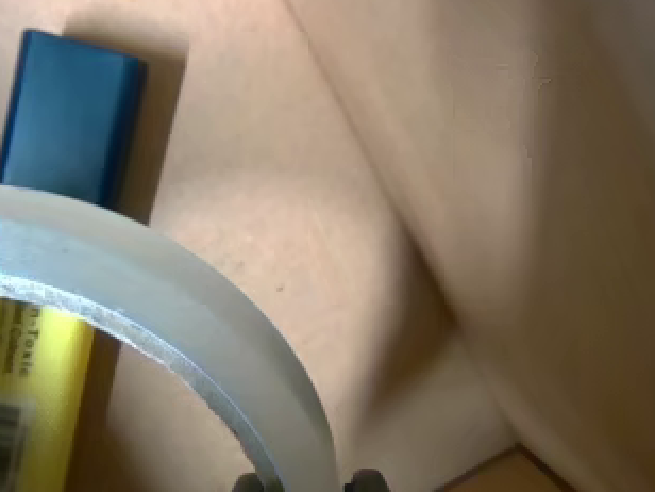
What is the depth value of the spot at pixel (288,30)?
0.151 m
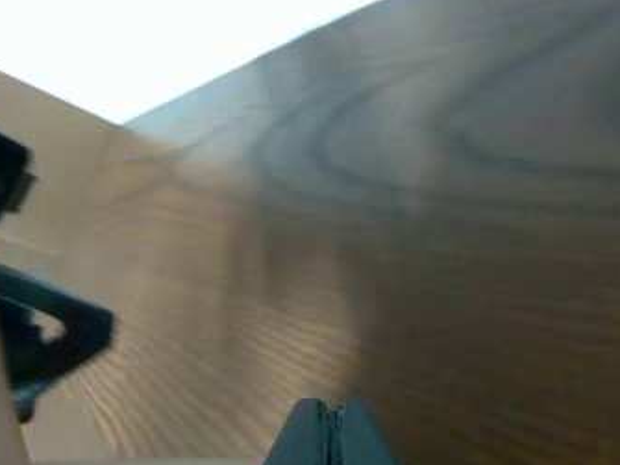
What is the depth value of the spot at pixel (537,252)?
0.222 m
